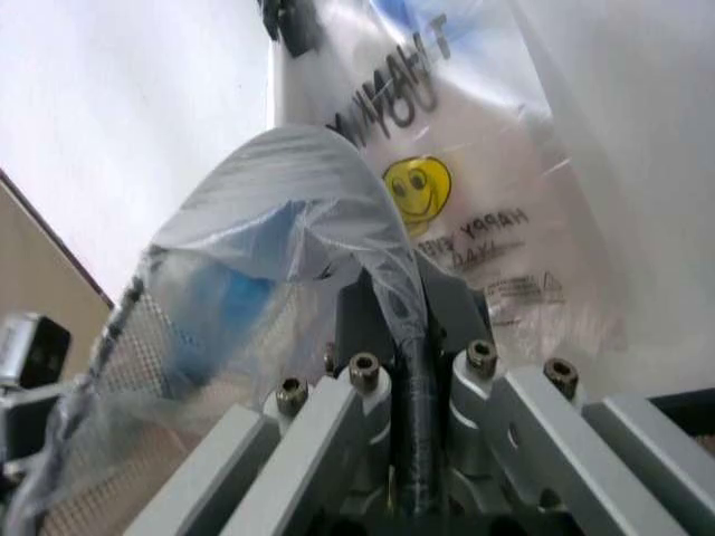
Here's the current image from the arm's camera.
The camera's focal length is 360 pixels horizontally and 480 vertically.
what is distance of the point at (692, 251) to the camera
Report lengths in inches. Roughly 13.3 inches.
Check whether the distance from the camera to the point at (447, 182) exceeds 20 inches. Nope.
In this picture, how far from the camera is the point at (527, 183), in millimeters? Roughly 301 millimeters from the viewpoint.
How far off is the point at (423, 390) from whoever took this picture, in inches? The depth is 3.7 inches.
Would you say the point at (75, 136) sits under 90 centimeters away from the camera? Yep.
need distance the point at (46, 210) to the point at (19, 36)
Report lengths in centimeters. About 32.9 centimeters apart.
